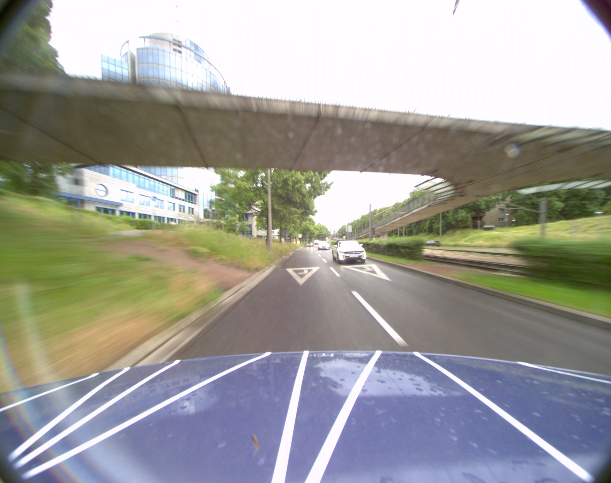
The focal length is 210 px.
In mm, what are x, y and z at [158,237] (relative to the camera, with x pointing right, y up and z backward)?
(-6445, 268, -9324)

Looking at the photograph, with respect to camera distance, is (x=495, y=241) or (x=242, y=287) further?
(x=495, y=241)

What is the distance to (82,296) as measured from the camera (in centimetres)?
354

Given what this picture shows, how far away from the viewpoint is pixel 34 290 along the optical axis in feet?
11.7

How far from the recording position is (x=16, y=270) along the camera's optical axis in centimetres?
363

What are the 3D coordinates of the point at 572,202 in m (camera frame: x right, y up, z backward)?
(58.21, 8.95, -46.93)

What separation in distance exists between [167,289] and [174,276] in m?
1.27

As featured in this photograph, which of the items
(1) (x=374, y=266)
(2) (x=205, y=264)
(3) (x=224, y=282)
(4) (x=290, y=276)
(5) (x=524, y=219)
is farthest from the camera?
(5) (x=524, y=219)

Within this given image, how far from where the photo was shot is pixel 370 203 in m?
23.3

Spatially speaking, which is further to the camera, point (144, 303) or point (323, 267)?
point (323, 267)

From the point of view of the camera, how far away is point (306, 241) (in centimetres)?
7681

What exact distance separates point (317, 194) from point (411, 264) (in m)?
10.7

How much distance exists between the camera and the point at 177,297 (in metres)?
4.68

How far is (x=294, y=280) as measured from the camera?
30.2 feet

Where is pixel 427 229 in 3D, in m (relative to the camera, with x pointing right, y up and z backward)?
(39.82, 4.67, -70.89)

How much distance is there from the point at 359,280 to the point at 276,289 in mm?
3207

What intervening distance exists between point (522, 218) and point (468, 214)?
12.1 meters

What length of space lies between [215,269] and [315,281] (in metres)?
4.00

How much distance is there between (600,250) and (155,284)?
10.3 metres

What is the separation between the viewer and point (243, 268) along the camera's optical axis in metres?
9.86

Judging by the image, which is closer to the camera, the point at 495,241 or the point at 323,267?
the point at 323,267

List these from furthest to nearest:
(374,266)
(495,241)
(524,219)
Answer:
(524,219), (495,241), (374,266)

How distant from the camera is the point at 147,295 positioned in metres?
4.07
